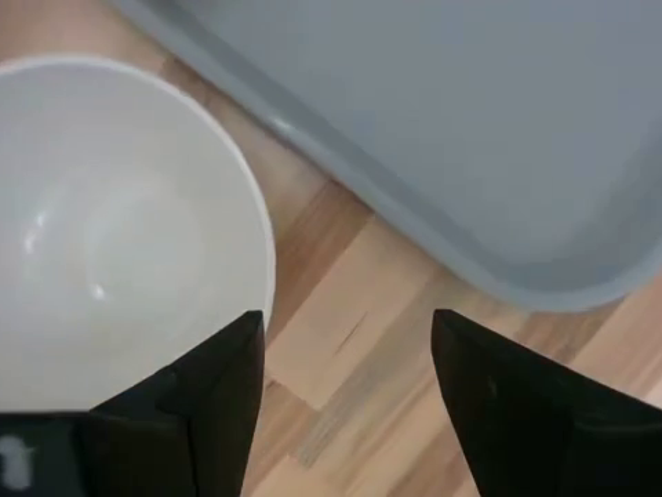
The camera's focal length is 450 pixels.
**Question:** How far left/right must the TCP travel to sit in line with the smooth white bowl at (61, 249)? Use cm. Reply in plain English.
**Answer:** Best guess: 14.6 centimeters left.

**Question:** What distance lies between the tray at (530, 124) and the tips of the gripper? Use cm. Reply in plain English.
**Answer:** 17.4 centimeters, roughly.

**Question:** Determine if the end effector, advanced 10 centimeters along its pointing direction, would still be short of the smooth white bowl at (61, 249). Write 1 for yes and 0 for no.
**Answer:** 1

